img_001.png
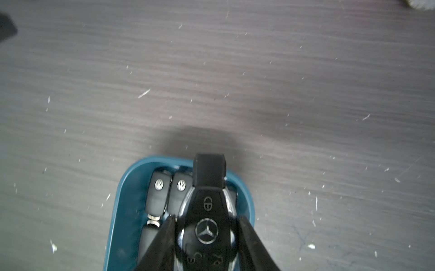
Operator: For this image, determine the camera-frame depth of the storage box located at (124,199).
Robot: about 188 mm
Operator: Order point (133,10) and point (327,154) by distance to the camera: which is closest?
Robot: point (327,154)
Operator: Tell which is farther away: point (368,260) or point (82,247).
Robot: point (82,247)
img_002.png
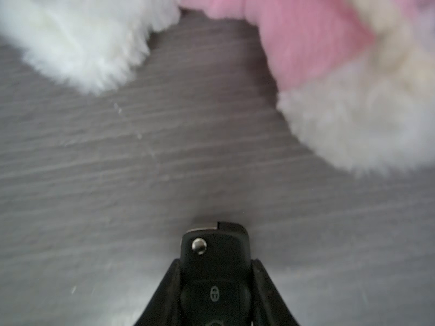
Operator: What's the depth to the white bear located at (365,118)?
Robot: about 56 mm
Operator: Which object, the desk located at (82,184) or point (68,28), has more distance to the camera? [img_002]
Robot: the desk located at (82,184)
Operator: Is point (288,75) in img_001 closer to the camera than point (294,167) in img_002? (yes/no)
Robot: no
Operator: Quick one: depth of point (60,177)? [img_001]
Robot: about 273 mm
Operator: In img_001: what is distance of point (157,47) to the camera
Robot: about 268 mm
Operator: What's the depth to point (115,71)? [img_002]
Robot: about 92 mm
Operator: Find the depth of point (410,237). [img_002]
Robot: about 104 mm
